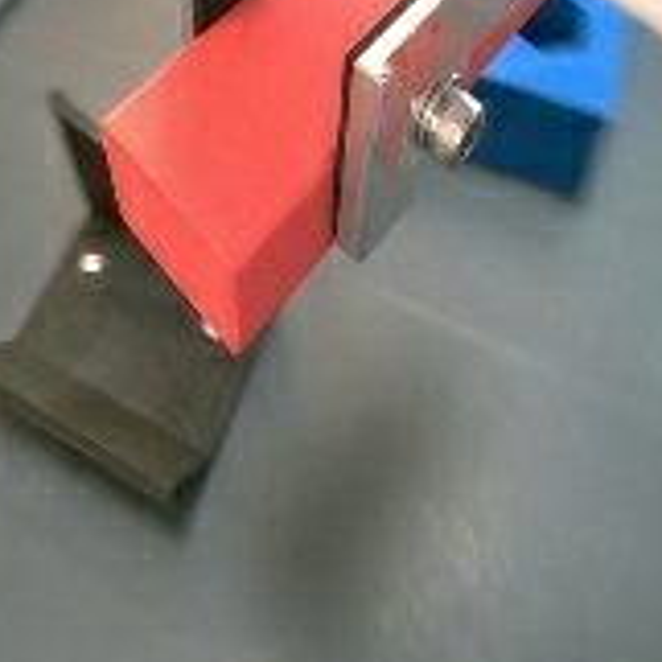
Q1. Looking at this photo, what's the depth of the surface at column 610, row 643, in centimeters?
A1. 27.9 cm

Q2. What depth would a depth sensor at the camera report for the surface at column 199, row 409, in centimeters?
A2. 30.9 cm

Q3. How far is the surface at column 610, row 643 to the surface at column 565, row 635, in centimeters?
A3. 1.7 cm

